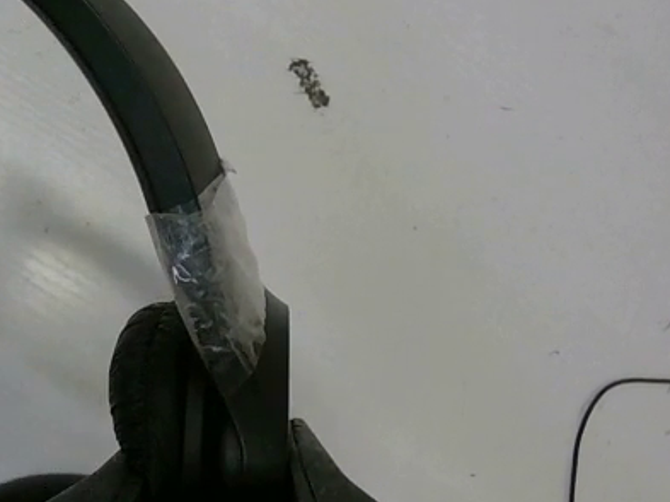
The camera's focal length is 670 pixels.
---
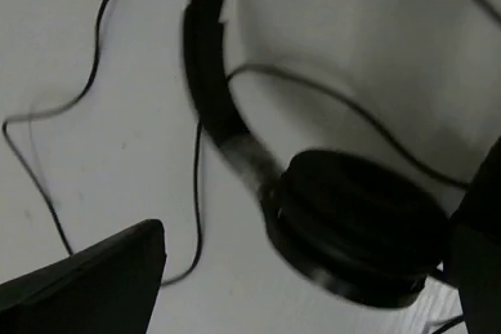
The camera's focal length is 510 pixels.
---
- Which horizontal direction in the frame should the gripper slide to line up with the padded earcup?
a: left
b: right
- b
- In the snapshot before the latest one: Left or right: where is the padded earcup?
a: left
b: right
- a
